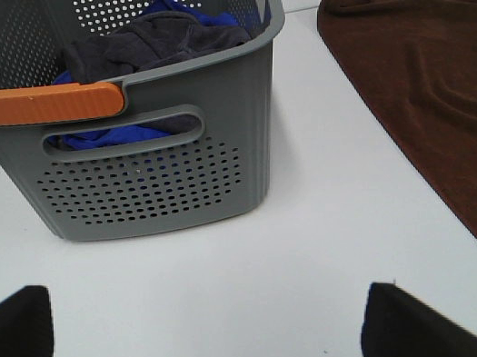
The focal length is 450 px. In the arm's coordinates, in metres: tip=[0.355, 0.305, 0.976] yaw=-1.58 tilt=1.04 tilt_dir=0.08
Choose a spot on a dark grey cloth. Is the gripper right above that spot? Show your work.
Dark grey cloth: pixel (155, 45)
Going straight down, the gripper lands: below the image
Offset right in the image ≈ -0.078 m
Offset up in the image ≈ 0.402 m
Image right, in the arm's axes = (cos(yaw), sin(yaw)) = (cos(-1.58), sin(-1.58)) = (-0.009, -1.000)
Image up, in the arm's axes = (-sin(yaw), cos(yaw)) = (1.000, -0.009)
Move = offset right * image right + offset up * image up = -0.078 * (-0.009, -1.000) + 0.402 * (1.000, -0.009) = (0.403, 0.074) m
Goal = tip + move = (0.355, 0.305) + (0.403, 0.074) = (0.758, 0.379) m
Distance to move = sqrt(0.403^2 + 0.074^2) = 0.410 m
Lined up (within 0.02 m)? 0.410 >= 0.02, so no
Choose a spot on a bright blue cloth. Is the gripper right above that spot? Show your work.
Bright blue cloth: pixel (109, 138)
Going straight down, the gripper lands: below the image
Offset right in the image ≈ -0.100 m
Offset up in the image ≈ 0.228 m
Image right, in the arm's axes = (cos(yaw), sin(yaw)) = (cos(-1.58), sin(-1.58)) = (-0.009, -1.000)
Image up, in the arm's axes = (-sin(yaw), cos(yaw)) = (1.000, -0.009)
Move = offset right * image right + offset up * image up = -0.100 * (-0.009, -1.000) + 0.228 * (1.000, -0.009) = (0.229, 0.098) m
Goal = tip + move = (0.355, 0.305) + (0.229, 0.098) = (0.584, 0.403) m
Distance to move = sqrt(0.229^2 + 0.098^2) = 0.249 m
Lined up (within 0.02 m)? 0.249 >= 0.02, so no
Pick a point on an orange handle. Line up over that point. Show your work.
Orange handle: pixel (17, 99)
Going straight down, the gripper lands: below the image
Offset right in the image ≈ -0.130 m
Offset up in the image ≈ 0.182 m
Image right, in the arm's axes = (cos(yaw), sin(yaw)) = (cos(-1.58), sin(-1.58)) = (-0.009, -1.000)
Image up, in the arm's axes = (-sin(yaw), cos(yaw)) = (1.000, -0.009)
Move = offset right * image right + offset up * image up = -0.130 * (-0.009, -1.000) + 0.182 * (1.000, -0.009) = (0.183, 0.128) m
Goal = tip + move = (0.355, 0.305) + (0.183, 0.128) = (0.538, 0.433) m
Distance to move = sqrt(0.183^2 + 0.128^2) = 0.223 m
Already lined up (within 0.02 m)? 0.223 >= 0.02, so no
